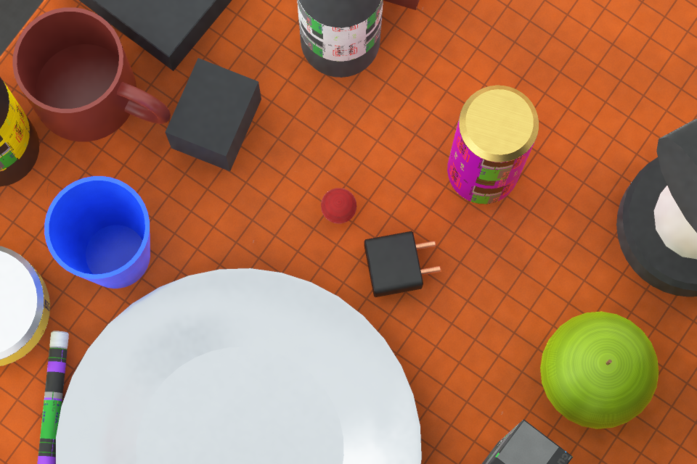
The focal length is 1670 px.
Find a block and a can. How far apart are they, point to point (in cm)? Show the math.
Block: pixel (213, 114), depth ≈ 120.0 cm
Can: pixel (491, 143), depth ≈ 110.5 cm
Gap in the image plane ≈ 19.3 cm
Depth gap = 120.0 - 110.5 = 9.5 cm
Straight-line distance = √(gap in the image plane² + depth gap²) = √(19.3² + 9.5²) = 21.5 cm
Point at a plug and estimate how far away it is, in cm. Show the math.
Position in the image: (396, 263)
Edge pixels: (398, 234), (408, 291)
Size in the image = √((408 - 398)² + (291 - 234)²) = 58 px
Actual size ≈ 4.2 cm
Distance from the camera = focal length × actual size / size in the image = 1670 × 4.2 / 58 = 120.9 cm
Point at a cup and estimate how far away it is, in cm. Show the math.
Position in the image: (99, 231)
Edge pixels: (97, 176), (97, 283)
Size in the image = 283 - 176 = 107 px
Actual size ≈ 7.3 cm
Distance from the camera = focal length × actual size / size in the image = 1670 × 7.3 / 107 = 113.9 cm
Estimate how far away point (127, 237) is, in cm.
122.3
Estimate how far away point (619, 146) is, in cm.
124.3
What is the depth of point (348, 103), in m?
1.249
